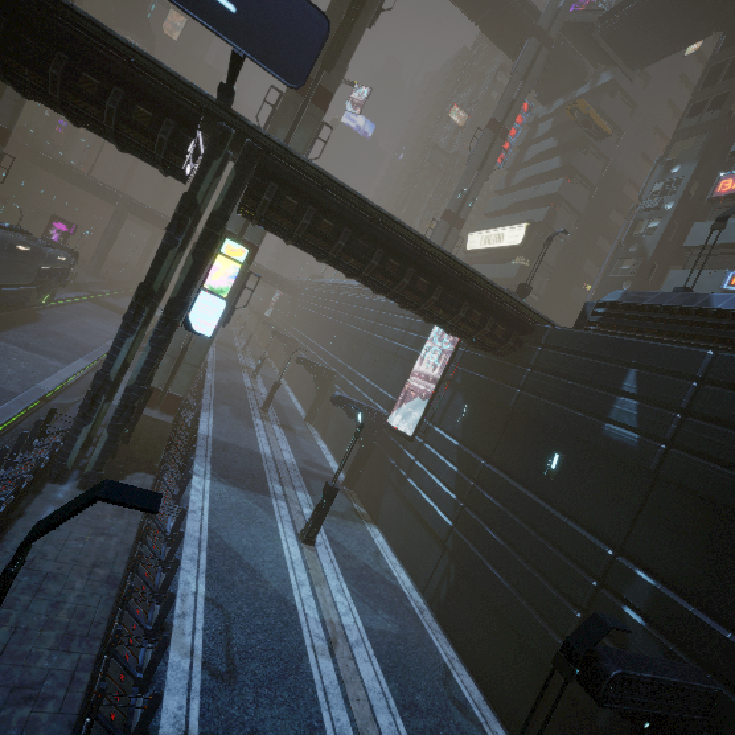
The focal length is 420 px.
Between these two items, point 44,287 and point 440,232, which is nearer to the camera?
point 44,287

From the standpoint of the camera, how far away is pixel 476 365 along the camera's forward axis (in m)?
19.7

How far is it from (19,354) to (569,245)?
145 feet

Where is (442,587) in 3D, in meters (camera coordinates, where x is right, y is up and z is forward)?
(2.89, -8.40, 16.27)

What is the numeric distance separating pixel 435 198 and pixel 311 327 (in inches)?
1252

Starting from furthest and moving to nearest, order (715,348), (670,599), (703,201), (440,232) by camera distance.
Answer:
(440,232) → (703,201) → (715,348) → (670,599)

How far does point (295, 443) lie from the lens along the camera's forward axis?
28.8 m

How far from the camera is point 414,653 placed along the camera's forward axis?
13365mm

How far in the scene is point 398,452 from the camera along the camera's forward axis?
22.5m

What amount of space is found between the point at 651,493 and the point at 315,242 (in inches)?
492

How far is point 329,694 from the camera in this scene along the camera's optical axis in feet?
34.2

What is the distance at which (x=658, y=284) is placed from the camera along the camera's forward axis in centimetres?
2728

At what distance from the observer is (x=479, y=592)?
1469cm

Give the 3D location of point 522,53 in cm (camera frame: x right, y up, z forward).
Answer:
(1392, 2805, 3675)

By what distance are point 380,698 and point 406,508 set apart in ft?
31.4

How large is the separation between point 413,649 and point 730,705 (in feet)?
26.6

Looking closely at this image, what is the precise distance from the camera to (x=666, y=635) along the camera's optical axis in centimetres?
965

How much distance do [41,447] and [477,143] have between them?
38241 millimetres

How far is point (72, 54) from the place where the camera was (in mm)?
11045

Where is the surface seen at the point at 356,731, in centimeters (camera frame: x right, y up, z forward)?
(-23, -827, 981)

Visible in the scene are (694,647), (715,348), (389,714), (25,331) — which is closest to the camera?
(694,647)

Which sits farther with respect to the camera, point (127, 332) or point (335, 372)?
point (335, 372)

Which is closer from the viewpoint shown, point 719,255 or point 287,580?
point 287,580
